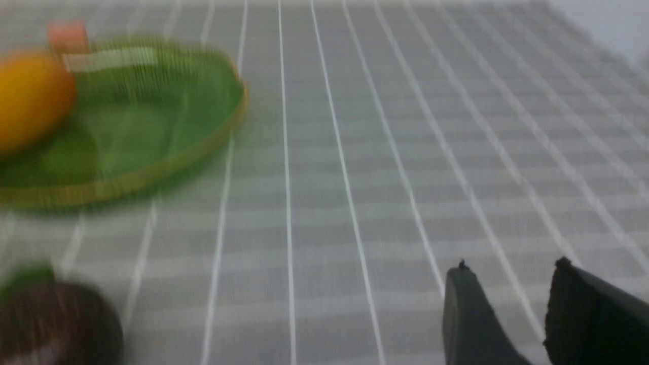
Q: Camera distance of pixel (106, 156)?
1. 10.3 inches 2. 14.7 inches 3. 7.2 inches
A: 2
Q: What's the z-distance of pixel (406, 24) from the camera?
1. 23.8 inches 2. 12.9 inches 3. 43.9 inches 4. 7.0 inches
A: 1
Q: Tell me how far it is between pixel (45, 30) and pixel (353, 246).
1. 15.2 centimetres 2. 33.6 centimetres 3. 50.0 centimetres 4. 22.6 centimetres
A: 3
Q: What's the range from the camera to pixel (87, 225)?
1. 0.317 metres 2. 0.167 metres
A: 1
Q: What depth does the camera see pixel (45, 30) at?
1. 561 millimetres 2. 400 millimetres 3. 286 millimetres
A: 1
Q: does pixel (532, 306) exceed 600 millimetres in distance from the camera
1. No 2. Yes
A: 1
